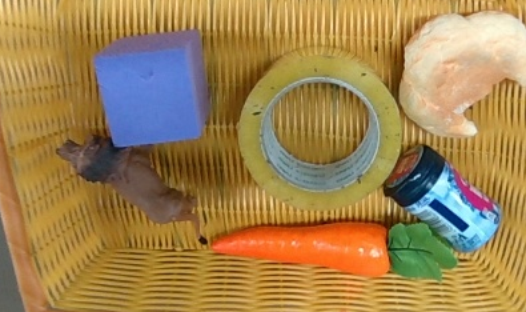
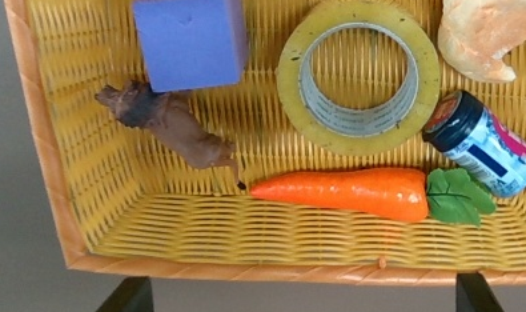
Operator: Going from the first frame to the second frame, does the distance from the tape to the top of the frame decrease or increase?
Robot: decrease
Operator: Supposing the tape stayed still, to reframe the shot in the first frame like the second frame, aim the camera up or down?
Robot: down
